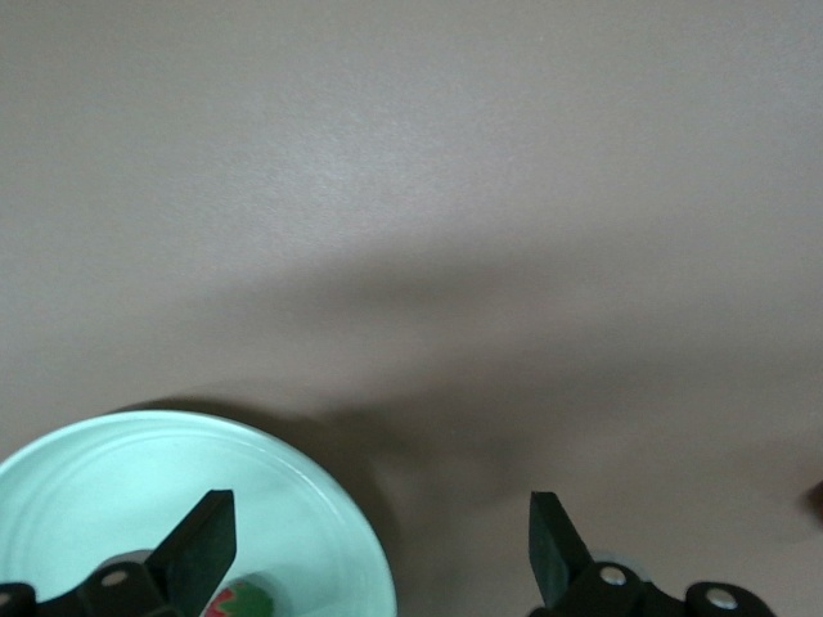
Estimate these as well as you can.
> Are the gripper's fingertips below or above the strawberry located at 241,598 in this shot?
above
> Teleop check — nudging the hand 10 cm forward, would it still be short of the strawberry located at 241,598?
no
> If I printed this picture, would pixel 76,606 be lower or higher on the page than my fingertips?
lower
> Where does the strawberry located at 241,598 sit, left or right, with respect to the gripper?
left
